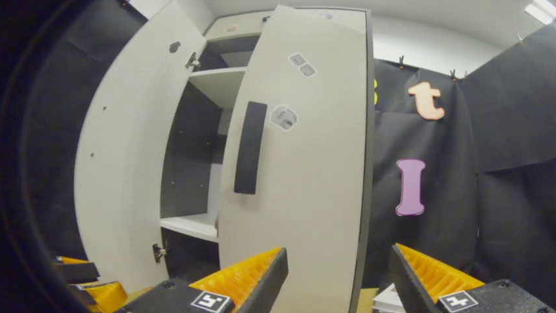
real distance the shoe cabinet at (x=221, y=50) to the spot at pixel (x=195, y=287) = 29.8 inches
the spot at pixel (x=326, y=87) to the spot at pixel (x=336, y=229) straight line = 12.2 inches
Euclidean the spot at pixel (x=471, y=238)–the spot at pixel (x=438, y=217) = 10.2 inches
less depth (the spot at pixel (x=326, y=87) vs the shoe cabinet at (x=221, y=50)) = The spot at pixel (x=326, y=87)
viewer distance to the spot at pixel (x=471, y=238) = 24.9 inches
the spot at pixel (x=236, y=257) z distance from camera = 13.0 inches
